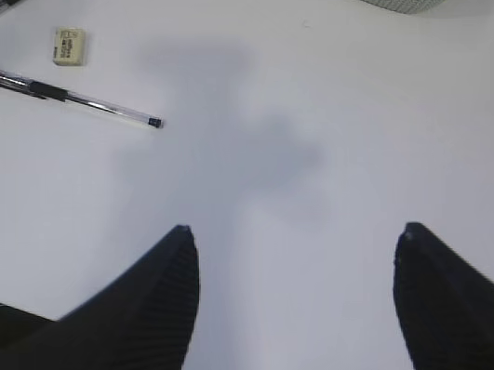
(1) If the end effector travels 0.2 meters straight along where it's pointed, does it stop short of the pen at (17,84)? Return a boolean.
Solution: true
(2) Please say distance from gripper finger tip until the eraser at (69,46). (Unit: m) No need to be exact.
Solution: approximately 0.36 meters
(3) Exercise: find the lateral displacement from the fingertips to the pen at (17,84). (Unit: m) No need to be exact.
Solution: 0.23 meters left
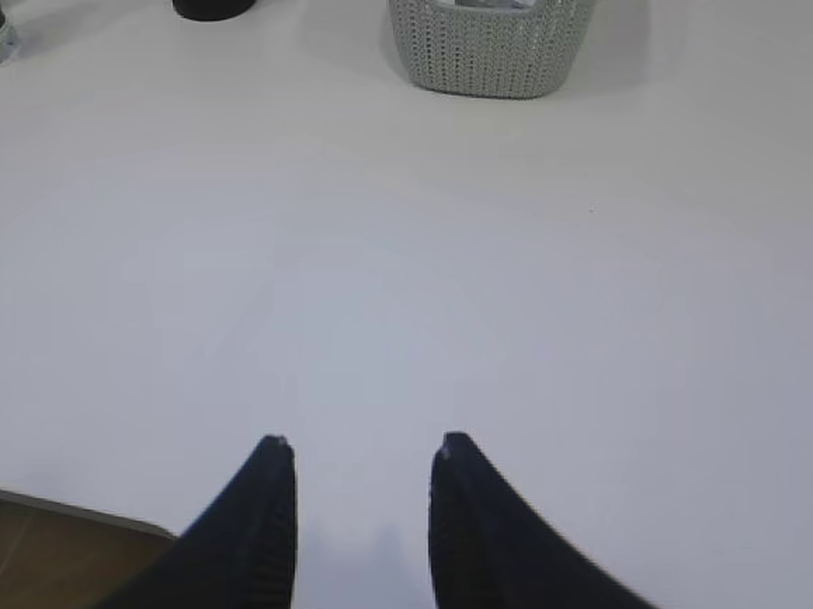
(4) If the end effector travels 0.2 meters straight along where it's pointed, does it stop short of the basket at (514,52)? Return a boolean.
Solution: true
(5) Exercise: find the lateral displacement from the fingertips to the basket. (Unit: m) No need to be exact.
Solution: 0.12 meters right
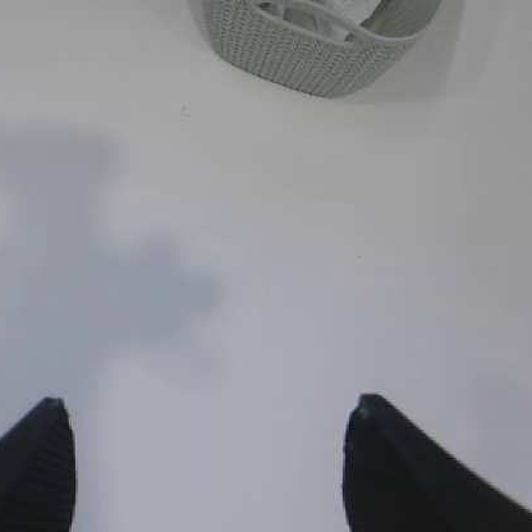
(6) If the end effector travels 0.7 meters straight along where it's pointed, does it stop short of the basket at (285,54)? Return a boolean.
Solution: false
(7) Exercise: find the lateral displacement from the fingertips to the basket. (Unit: m) No need to be exact.
Solution: 0.06 meters right
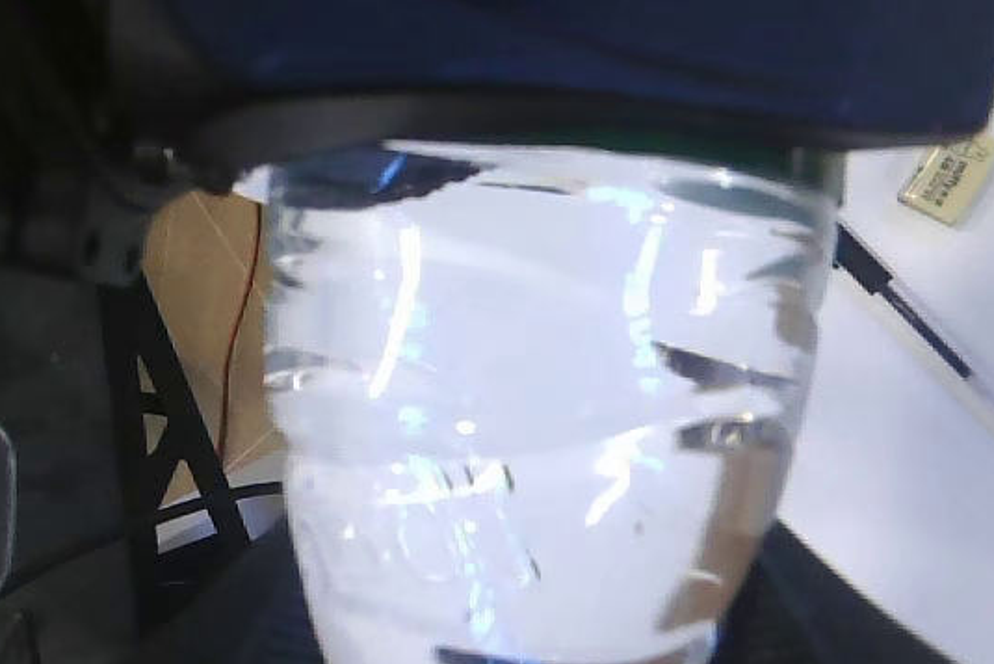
(8) If the end effector travels 0.4 meters straight along where it's pointed, does it stop short of the pen at (857,261)? Return a boolean.
Solution: false
(9) Exercise: find the lateral displacement from the fingertips to the eraser. (Unit: m) No need to be exact.
Solution: 0.16 meters right
